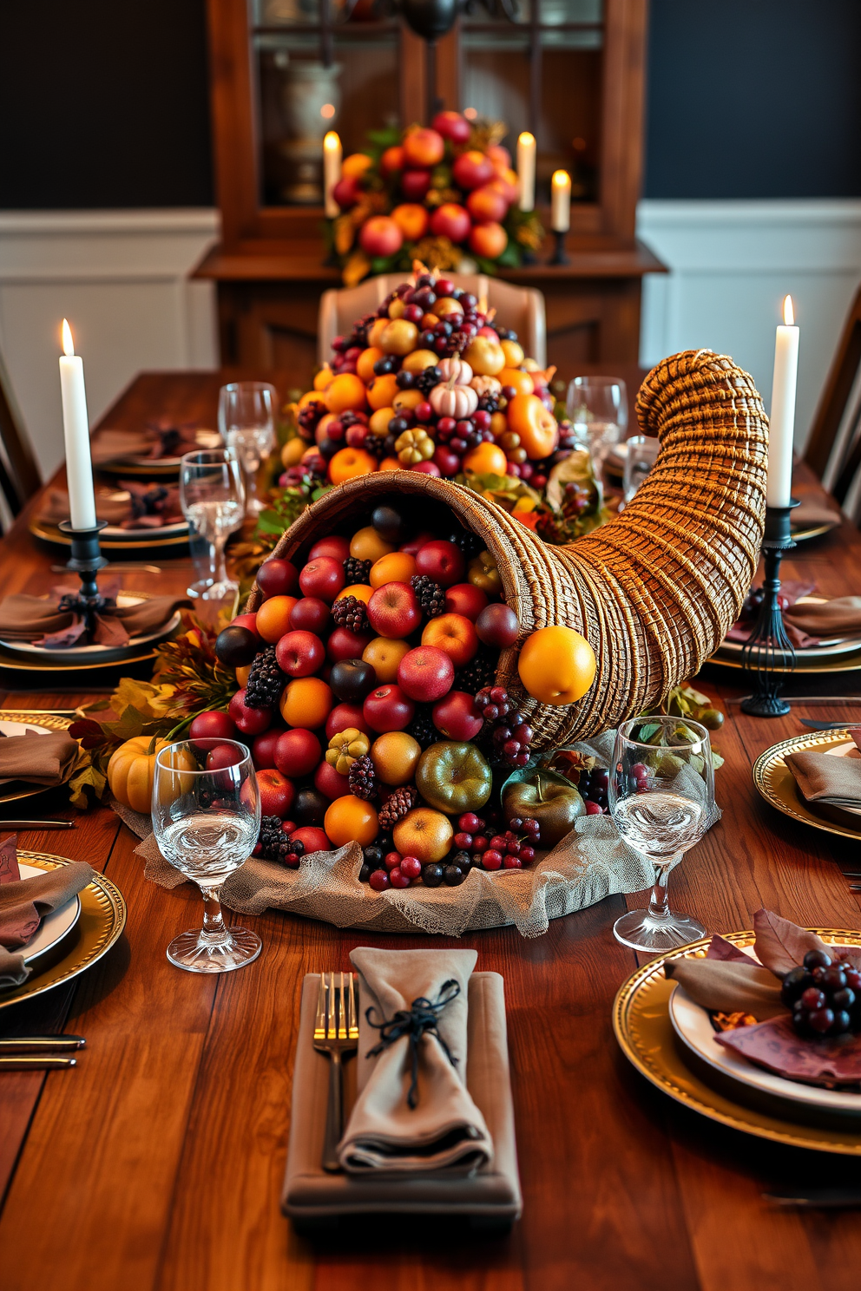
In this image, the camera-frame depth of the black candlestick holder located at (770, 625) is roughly 5.7 ft.
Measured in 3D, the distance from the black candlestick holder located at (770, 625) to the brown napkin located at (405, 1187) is 2.6 ft.
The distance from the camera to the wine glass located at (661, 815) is 4.4 ft.
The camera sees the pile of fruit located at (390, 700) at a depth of 4.6 ft.
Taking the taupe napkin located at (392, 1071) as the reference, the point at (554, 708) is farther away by 0.9 ft.
